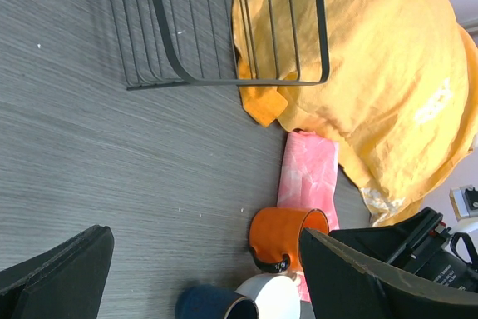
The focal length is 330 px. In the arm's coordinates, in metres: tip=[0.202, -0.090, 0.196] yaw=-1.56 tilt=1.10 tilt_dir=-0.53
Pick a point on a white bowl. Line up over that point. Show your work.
White bowl: at (273, 293)
Where the gripper would land: (53, 211)
Error right in the image ~ 0.247 m
Error up in the image ~ -0.116 m
Image right, in the arm's axes = (cos(yaw), sin(yaw)) = (cos(-1.56), sin(-1.56)) = (0.011, -1.000)
Image up, in the arm's axes = (-sin(yaw), cos(yaw)) = (1.000, 0.011)
Move = error right * image right + error up * image up = 0.247 * (0.011, -1.000) + (-0.116) * (1.000, 0.011) = (-0.113, -0.248) m
Target = tip + move = (0.202, -0.090) + (-0.113, -0.248) = (0.089, -0.338) m
Length of the move = sqrt((-0.113)**2 + (-0.248)**2) = 0.273 m
Lined up before the move (within 0.02 m)? 0.273 >= 0.02, so no
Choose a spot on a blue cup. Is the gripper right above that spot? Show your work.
Blue cup: at (216, 316)
Where the gripper would land: (53, 211)
Error right in the image ~ 0.135 m
Error up in the image ~ -0.111 m
Image right, in the arm's axes = (cos(yaw), sin(yaw)) = (cos(-1.56), sin(-1.56)) = (0.011, -1.000)
Image up, in the arm's axes = (-sin(yaw), cos(yaw)) = (1.000, 0.011)
Move = error right * image right + error up * image up = 0.135 * (0.011, -1.000) + (-0.111) * (1.000, 0.011) = (-0.110, -0.136) m
Target = tip + move = (0.202, -0.090) + (-0.110, -0.136) = (0.092, -0.226) m
Length of the move = sqrt((-0.110)**2 + (-0.136)**2) = 0.175 m
Lined up (within 0.02 m)? 0.175 >= 0.02, so no
